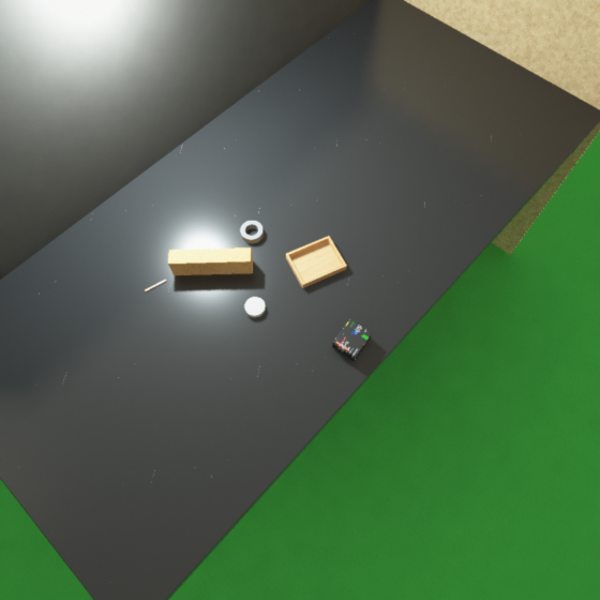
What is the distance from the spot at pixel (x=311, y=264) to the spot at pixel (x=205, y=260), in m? 0.240 m.
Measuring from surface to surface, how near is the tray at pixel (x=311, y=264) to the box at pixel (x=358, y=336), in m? 0.123 m.
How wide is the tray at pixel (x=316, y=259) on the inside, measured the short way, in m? 0.079 m.
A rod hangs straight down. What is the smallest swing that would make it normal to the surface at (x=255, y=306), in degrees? 1°.
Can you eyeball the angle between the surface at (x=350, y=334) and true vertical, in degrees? 90°.
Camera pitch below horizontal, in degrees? 65°.
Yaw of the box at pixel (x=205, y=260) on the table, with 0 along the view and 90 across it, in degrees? 89°.
